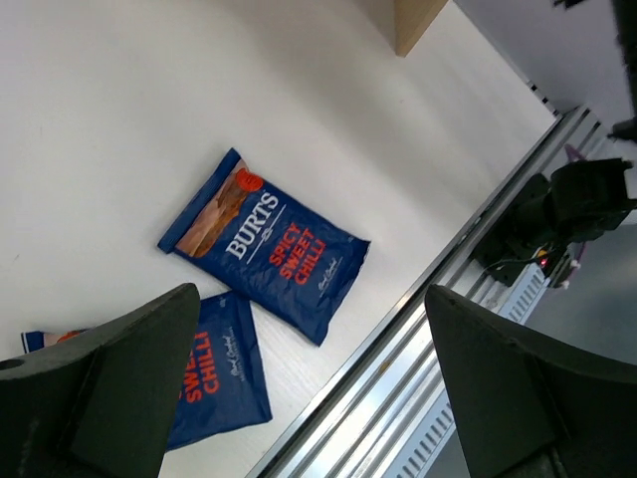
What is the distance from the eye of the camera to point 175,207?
413mm

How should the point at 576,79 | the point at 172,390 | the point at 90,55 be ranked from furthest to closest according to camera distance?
the point at 576,79 > the point at 90,55 > the point at 172,390

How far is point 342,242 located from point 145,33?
34.0cm

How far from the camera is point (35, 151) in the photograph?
1.255ft

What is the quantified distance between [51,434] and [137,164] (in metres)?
0.394

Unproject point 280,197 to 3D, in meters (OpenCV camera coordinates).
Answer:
(-0.044, -0.050, 0.429)

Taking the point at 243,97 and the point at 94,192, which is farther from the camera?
the point at 243,97

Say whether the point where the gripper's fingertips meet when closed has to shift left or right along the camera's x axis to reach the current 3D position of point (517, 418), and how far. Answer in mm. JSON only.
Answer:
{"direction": "right", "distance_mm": 44}

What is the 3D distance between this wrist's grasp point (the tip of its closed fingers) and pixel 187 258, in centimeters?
27.1

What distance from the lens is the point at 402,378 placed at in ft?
1.462

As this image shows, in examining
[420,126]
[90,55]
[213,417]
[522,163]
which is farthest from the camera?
[522,163]

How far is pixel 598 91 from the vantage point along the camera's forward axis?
66.1cm

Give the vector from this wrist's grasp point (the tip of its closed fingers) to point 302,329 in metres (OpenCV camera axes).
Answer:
(-0.017, 0.071, 0.258)

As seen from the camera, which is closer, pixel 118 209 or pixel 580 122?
pixel 118 209

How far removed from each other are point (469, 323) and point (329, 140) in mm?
420

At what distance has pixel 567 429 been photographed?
0.066 meters

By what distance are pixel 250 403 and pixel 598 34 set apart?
2.435ft

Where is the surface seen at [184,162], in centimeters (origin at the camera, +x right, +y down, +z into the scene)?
(-15.0, -8.9, 42.9)

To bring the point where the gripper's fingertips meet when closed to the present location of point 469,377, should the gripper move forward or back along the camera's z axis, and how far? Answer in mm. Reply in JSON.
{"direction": "back", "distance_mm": 41}

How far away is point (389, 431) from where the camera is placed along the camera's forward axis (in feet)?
1.392

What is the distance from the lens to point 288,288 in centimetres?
40.6

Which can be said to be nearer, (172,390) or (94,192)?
(172,390)

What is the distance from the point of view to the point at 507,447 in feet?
0.286

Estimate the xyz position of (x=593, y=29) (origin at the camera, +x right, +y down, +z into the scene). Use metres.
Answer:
(0.434, -0.338, 0.609)

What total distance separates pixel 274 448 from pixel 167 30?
48.9 centimetres

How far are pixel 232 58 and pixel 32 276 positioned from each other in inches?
13.04

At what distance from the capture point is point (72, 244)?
1.220 feet
